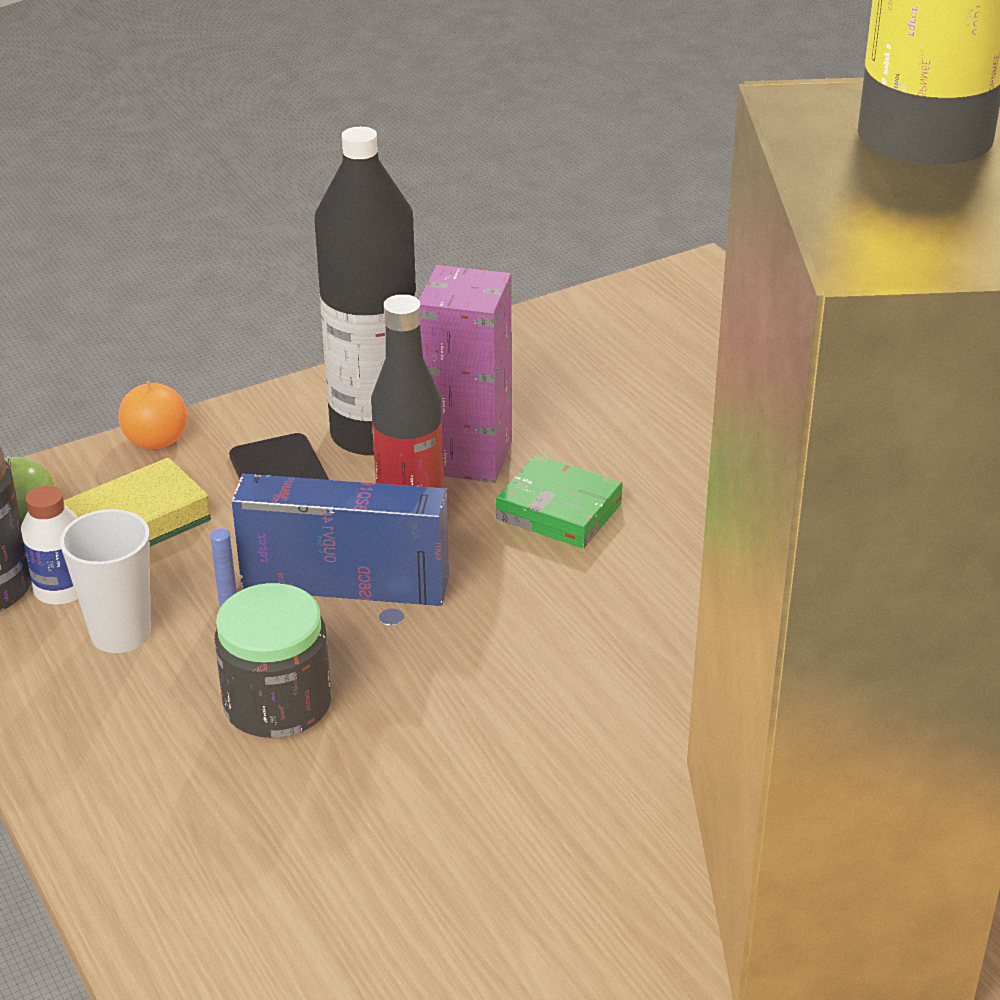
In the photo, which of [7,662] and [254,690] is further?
[7,662]

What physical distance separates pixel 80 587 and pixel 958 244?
82.3 cm

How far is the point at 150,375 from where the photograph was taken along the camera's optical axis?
344.0cm

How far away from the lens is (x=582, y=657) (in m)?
1.56

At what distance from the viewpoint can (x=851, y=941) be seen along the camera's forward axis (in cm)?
123.0

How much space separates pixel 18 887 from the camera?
248.0 cm

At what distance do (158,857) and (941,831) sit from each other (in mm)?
572

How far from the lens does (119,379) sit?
3.43 m

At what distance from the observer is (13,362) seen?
3.48 meters

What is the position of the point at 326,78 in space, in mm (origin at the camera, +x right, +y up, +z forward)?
(-406, 987, 4434)

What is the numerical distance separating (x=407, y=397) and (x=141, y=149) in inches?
107.91

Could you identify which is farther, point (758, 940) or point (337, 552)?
point (337, 552)

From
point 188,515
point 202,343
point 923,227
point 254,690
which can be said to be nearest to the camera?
point 923,227

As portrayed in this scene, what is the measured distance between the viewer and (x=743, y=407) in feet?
3.78

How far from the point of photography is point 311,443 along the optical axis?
1806 mm

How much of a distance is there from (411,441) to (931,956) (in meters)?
0.62

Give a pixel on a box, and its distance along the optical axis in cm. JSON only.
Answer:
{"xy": [559, 501], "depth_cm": 168.8}

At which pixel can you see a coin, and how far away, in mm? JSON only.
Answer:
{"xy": [391, 617], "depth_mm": 1601}

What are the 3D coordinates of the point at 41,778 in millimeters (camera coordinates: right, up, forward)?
(-353, -214, 1456)
